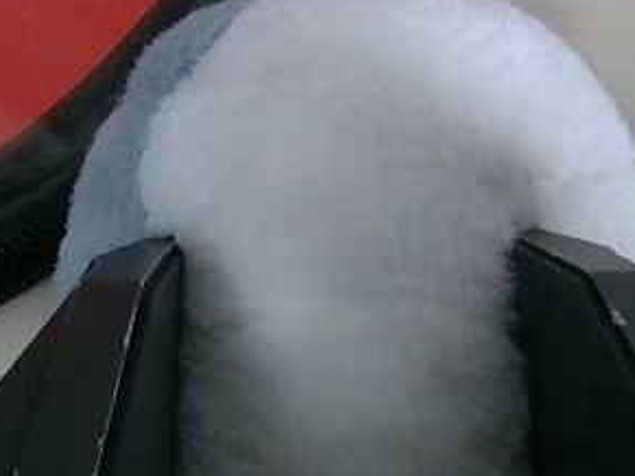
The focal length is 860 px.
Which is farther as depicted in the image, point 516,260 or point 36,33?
point 36,33

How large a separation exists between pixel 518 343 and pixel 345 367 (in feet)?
0.057

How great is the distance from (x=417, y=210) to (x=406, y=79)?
0.015 meters

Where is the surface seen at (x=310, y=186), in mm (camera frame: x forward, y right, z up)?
(87, -1, 5)

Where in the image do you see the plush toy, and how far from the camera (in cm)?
[358,125], 8.9 cm

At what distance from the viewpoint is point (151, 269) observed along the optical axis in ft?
0.262

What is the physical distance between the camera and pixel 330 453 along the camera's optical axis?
86mm

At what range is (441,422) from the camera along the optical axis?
0.086 m

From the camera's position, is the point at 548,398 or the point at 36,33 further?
the point at 36,33

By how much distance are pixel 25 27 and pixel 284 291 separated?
0.253 ft

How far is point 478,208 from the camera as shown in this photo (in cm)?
8.9

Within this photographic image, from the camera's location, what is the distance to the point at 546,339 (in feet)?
0.272

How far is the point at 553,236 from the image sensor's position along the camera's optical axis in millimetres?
90

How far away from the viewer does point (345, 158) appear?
0.088 m

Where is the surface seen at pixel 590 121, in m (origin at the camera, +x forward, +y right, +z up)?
(0.100, 0.031, 0.013)

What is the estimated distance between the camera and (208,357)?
0.285ft

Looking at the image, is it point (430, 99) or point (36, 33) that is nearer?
point (430, 99)
